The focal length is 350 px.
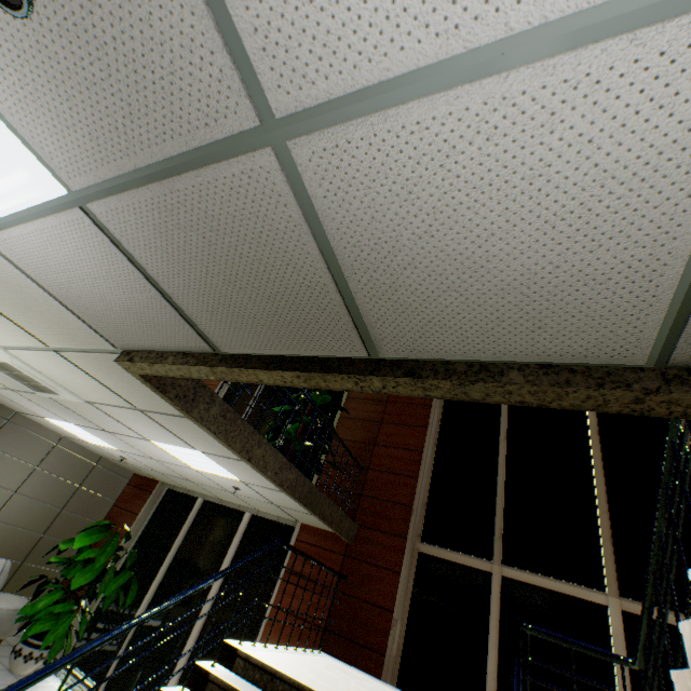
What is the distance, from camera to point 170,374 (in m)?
2.33

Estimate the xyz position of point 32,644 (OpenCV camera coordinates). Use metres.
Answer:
(-5.00, 4.78, 5.53)

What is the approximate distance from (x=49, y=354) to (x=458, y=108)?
3.83 metres

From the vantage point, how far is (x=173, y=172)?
1.16 metres

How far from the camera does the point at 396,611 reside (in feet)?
16.5

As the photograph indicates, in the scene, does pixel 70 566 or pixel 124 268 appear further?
pixel 70 566

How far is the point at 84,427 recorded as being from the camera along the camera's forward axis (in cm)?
559

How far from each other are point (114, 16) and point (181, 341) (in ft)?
5.05

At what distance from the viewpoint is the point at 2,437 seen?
6.45 meters

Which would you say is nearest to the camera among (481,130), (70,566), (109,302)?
(481,130)

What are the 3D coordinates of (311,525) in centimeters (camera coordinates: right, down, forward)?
(-62, 325, 625)

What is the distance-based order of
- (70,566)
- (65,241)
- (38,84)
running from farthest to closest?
(70,566) > (65,241) > (38,84)

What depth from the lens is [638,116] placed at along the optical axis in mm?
686

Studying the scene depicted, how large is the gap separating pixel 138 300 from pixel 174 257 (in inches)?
22.0

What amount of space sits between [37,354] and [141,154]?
3.17 metres

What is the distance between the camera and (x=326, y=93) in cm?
82

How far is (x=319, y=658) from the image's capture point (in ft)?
14.6

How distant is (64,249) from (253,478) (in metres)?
3.70

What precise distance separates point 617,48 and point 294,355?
155cm

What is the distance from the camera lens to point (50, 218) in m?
1.55

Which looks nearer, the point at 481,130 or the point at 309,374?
the point at 481,130

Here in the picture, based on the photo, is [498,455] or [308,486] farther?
[498,455]

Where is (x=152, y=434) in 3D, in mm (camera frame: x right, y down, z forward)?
(-2469, 1141, 4426)
